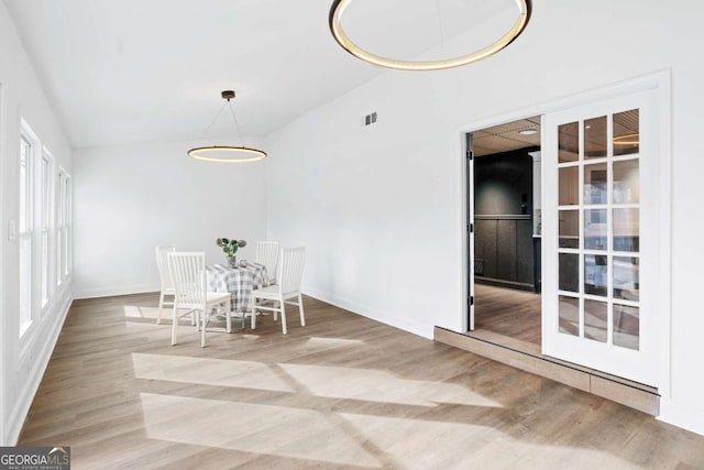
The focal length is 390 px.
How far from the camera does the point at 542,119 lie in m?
3.38

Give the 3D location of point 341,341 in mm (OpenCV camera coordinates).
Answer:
(-113, 1152, 4254)

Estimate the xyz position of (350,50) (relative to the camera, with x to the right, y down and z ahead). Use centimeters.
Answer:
(-1, -110, 235)

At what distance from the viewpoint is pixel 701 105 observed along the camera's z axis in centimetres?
242

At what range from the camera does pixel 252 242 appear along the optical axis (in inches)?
326

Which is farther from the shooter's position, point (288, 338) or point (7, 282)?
point (288, 338)

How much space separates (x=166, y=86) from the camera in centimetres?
429

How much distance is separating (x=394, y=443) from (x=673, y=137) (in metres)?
2.60

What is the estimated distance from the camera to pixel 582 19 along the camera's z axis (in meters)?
2.99

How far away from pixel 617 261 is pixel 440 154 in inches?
76.5

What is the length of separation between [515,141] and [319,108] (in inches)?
124

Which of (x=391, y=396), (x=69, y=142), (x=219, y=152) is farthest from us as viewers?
(x=219, y=152)

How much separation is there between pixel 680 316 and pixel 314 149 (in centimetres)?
522

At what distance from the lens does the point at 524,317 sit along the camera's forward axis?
4781mm

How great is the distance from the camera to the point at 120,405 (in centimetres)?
280

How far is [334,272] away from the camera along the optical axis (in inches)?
239

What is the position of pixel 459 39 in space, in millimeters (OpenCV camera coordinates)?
(1079, -1970, 3963)

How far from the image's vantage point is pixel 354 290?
5.61 metres

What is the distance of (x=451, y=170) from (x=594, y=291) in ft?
5.65

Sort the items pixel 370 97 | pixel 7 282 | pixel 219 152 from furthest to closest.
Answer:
pixel 219 152
pixel 370 97
pixel 7 282

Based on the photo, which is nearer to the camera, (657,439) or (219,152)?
(657,439)

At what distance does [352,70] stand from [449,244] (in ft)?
7.86

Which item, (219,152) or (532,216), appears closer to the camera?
(532,216)
